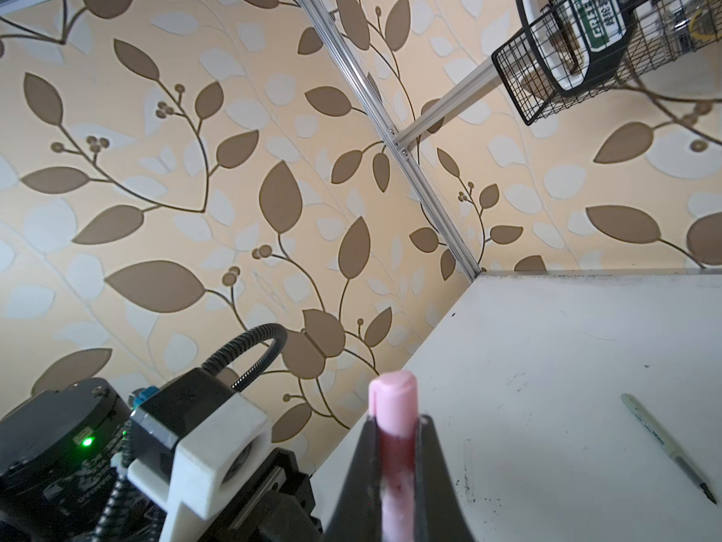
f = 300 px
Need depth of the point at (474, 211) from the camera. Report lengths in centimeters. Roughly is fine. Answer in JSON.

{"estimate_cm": 75}

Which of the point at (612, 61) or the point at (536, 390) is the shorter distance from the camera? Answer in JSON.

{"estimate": "point at (612, 61)"}

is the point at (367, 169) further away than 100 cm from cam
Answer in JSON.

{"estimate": false}

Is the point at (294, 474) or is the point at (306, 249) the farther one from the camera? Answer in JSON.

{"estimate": "point at (306, 249)"}

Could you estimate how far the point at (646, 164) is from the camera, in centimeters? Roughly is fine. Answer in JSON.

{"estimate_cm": 40}

